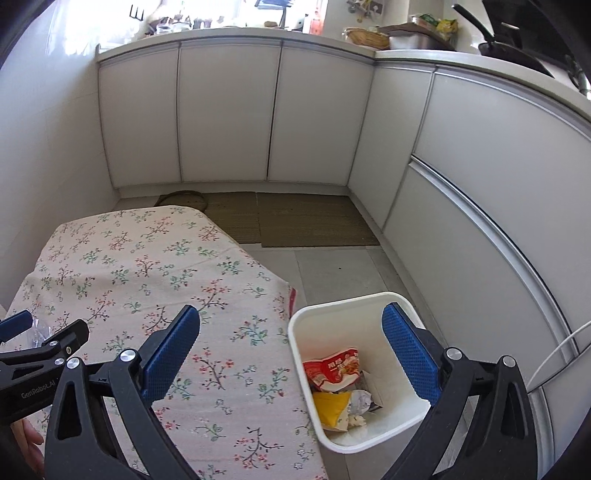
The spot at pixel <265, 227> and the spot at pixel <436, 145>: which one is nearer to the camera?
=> Comparing how far the spot at pixel <265, 227> and the spot at pixel <436, 145> are from the camera, the nearer is the spot at pixel <436, 145>.
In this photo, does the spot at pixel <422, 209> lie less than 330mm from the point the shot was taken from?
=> no
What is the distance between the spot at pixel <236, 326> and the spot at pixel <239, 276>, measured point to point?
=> The distance of the spot at pixel <236, 326> from the spot at pixel <239, 276> is about 94mm.
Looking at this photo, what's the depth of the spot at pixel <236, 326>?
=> The spot at pixel <236, 326> is at a depth of 293mm.
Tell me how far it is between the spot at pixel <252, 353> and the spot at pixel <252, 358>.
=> The spot at pixel <252, 358> lies at a distance from the spot at pixel <252, 353> of about 8mm.
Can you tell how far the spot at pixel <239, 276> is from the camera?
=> Relative to the camera, the spot at pixel <239, 276> sits at a depth of 365mm.
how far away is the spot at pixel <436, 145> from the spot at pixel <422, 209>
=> In the real scene, the spot at pixel <422, 209> and the spot at pixel <436, 145> are separated by 200mm, point to point.
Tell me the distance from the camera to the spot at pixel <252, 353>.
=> In camera coordinates, the spot at pixel <252, 353> has a depth of 265mm.
